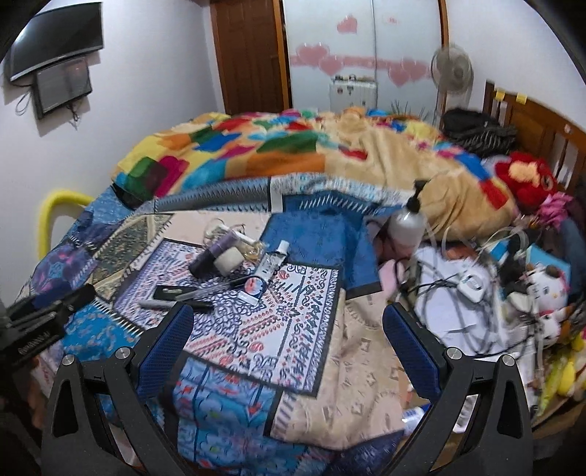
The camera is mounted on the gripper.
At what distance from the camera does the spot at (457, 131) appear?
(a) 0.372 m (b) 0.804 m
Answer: (b)
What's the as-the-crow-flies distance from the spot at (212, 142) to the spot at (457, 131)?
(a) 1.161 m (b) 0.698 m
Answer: (a)
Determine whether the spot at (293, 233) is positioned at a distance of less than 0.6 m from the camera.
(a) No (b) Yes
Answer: (b)
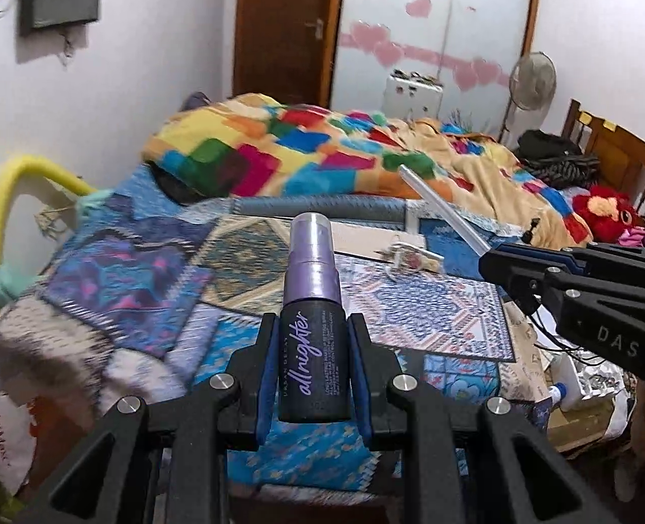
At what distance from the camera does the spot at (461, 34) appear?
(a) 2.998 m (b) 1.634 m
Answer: (b)
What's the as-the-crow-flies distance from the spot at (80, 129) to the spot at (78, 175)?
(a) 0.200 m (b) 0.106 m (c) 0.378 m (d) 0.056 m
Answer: (a)
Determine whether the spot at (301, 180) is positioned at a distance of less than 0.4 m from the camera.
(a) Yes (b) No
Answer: (b)
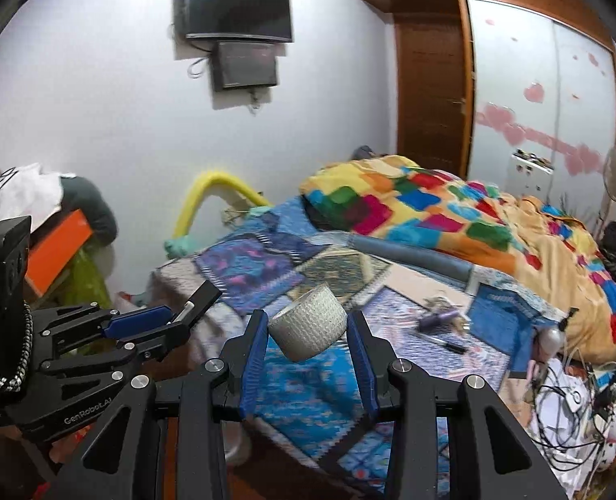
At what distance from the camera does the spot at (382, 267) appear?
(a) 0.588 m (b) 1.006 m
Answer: (a)
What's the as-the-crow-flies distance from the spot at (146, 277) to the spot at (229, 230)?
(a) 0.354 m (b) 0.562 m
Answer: (b)
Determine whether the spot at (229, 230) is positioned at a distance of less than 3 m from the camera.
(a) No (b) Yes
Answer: (b)
